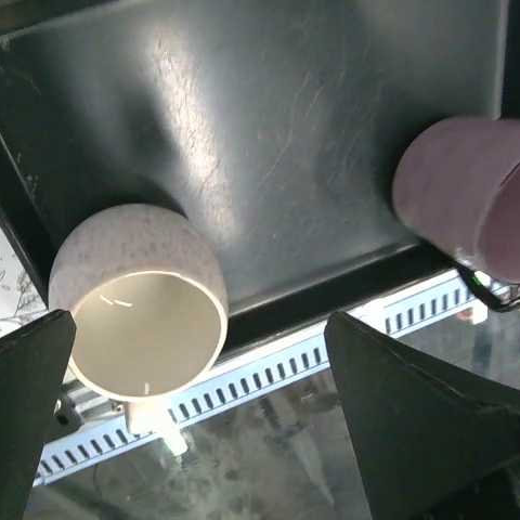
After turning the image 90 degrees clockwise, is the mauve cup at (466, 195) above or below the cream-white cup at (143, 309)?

below

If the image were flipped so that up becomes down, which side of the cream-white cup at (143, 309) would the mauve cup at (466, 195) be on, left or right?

right

